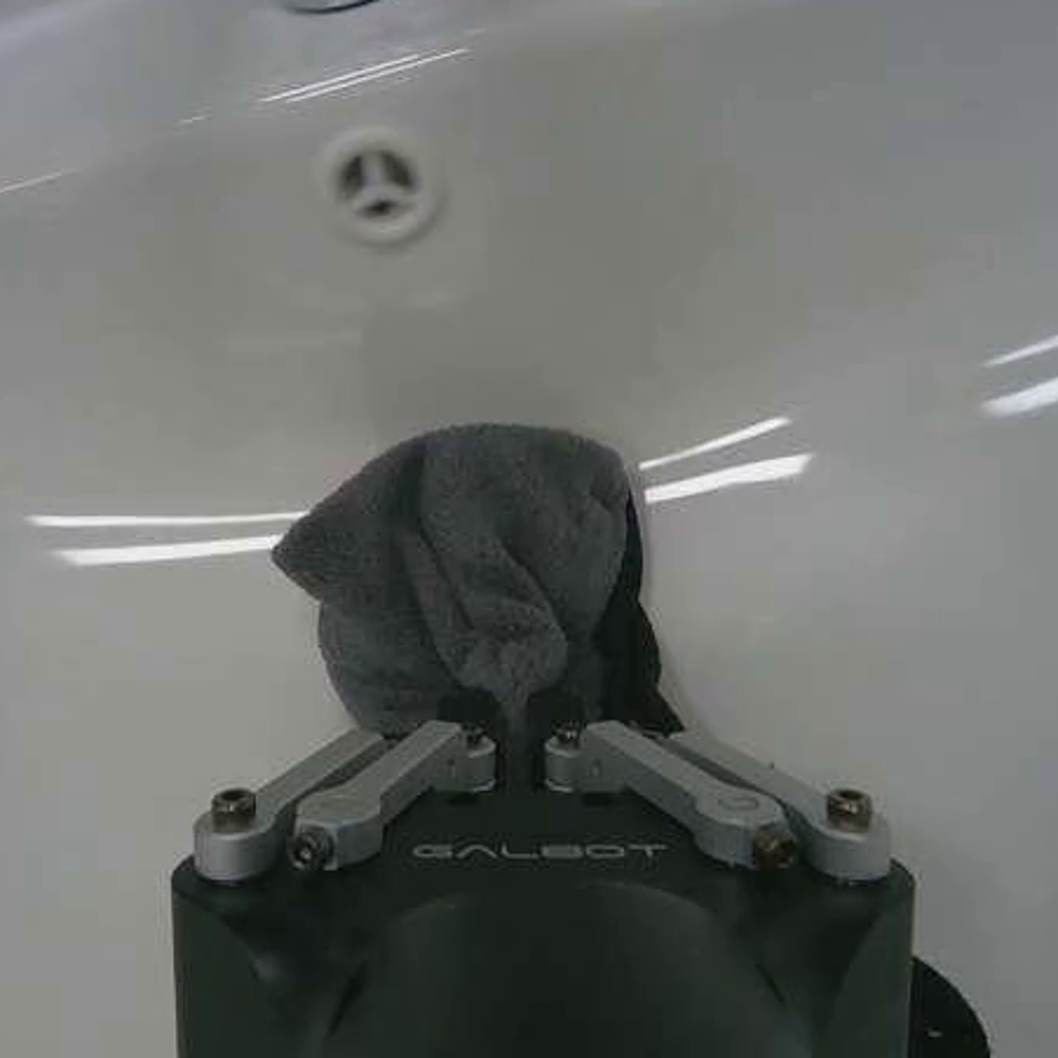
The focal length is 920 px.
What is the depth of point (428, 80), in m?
0.210
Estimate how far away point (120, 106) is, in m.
0.236
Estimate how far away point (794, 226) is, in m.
0.216
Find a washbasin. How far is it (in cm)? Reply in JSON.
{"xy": [831, 224], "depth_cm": 21.5}
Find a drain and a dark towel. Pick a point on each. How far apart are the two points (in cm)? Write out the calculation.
Drain: pixel (376, 177), depth ≈ 22.1 cm
Dark towel: pixel (470, 564), depth ≈ 20.2 cm
Difference in the image plane ≈ 9.5 cm
Depth difference = 22.1 - 20.2 = 1.9 cm
Straight-line distance = √(difference in the image plane² + depth difference²) = √(9.5² + 1.9²) = 9.7 cm
